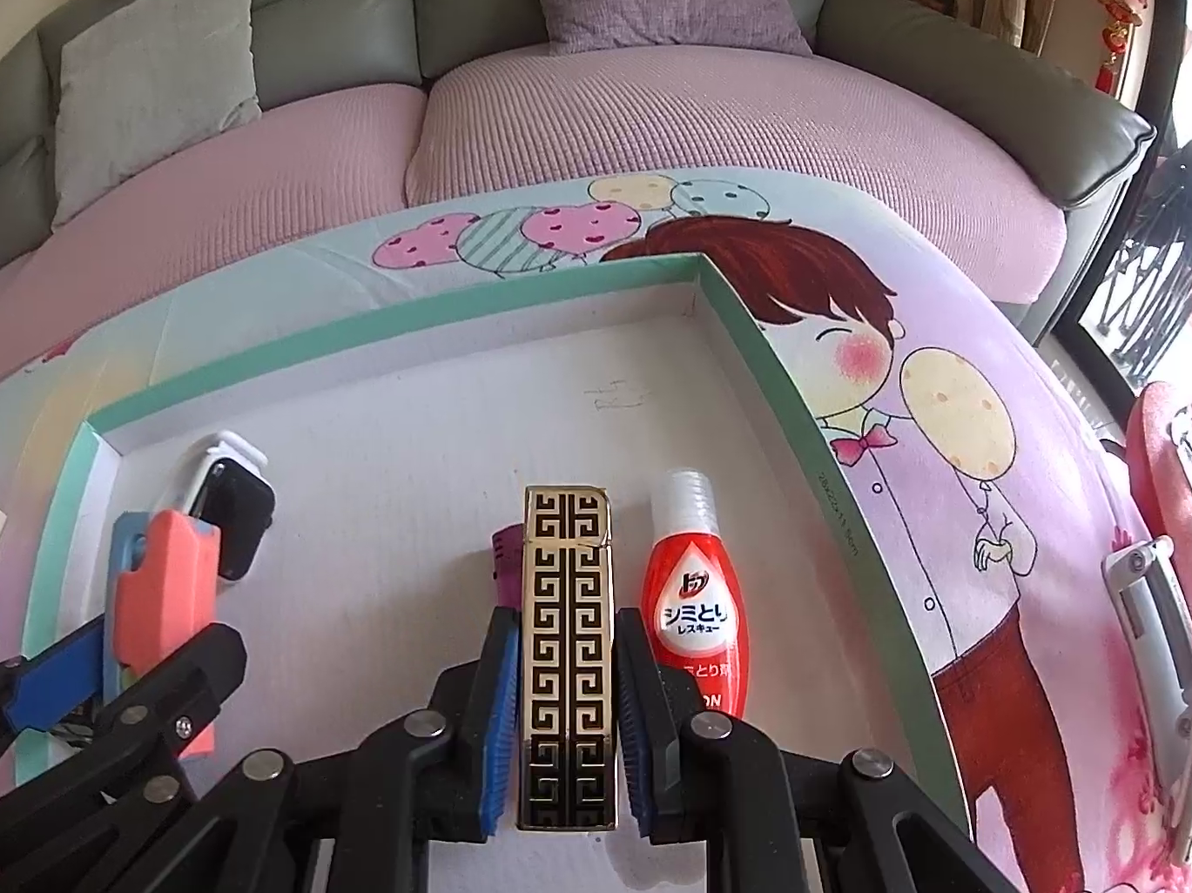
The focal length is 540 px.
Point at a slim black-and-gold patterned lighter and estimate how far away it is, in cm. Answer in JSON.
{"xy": [569, 653], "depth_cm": 10.4}
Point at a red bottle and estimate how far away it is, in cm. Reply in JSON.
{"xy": [695, 618], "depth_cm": 12.8}
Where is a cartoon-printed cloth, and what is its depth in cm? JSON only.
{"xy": [986, 479], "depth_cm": 15.4}
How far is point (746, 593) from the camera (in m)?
0.15
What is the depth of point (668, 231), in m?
0.25
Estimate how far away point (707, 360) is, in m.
0.20
